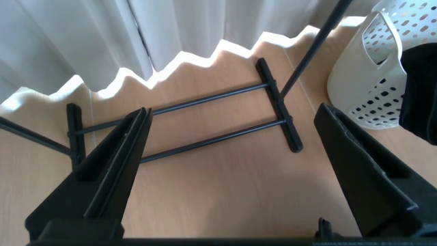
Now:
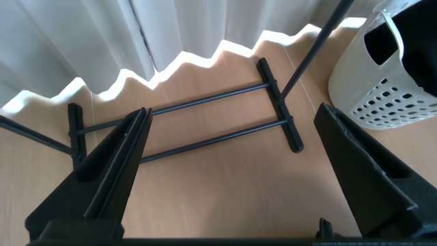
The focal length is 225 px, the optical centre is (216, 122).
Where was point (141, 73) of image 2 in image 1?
[139, 72]
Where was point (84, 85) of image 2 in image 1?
[82, 82]
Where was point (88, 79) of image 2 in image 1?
[86, 77]
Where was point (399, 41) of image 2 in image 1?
[397, 40]
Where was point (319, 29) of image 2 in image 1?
[318, 30]
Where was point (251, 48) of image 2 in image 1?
[250, 48]
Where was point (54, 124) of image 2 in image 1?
[52, 123]
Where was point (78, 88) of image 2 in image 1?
[77, 86]
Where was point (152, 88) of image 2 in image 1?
[150, 87]
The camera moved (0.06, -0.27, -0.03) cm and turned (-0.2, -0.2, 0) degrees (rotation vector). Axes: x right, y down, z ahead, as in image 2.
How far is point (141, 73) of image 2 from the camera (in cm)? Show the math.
Match in image 1: (139, 72)
Lens distortion: small
With the camera's turn undone = (139, 72) rotated by (0.2, 0.2, 0) degrees = (140, 71)
Disparity in y = 71 - 73 = -2 px, too small to triangulate
Depth: about 83.3 cm
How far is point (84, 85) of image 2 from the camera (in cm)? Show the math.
Match in image 1: (82, 82)
Lens distortion: small
With the camera's turn undone = (82, 82) rotated by (0.2, 0.2, 0) degrees = (83, 81)
Disparity in y = 81 - 85 = -4 px, too small to triangulate
Depth: about 87.5 cm
